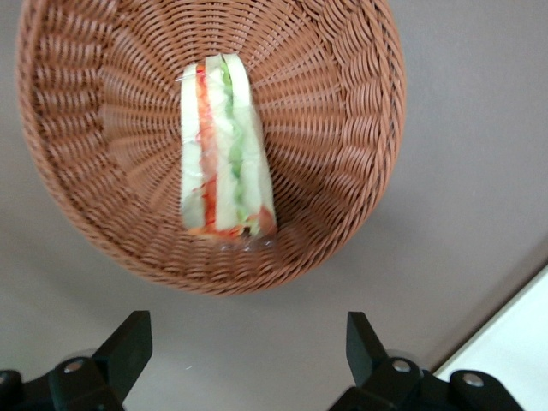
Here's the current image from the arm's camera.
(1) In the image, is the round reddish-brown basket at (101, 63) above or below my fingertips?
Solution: Above.
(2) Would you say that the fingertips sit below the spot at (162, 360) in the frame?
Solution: No.
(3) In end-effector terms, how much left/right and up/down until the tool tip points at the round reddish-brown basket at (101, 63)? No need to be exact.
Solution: Left 14 centimeters; up 16 centimeters.
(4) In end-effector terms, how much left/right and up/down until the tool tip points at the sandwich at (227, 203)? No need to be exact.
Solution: Left 2 centimeters; up 5 centimeters.
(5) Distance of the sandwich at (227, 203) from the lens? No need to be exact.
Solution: ~19 centimeters.
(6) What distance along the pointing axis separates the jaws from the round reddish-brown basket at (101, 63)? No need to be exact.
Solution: ~15 centimeters.
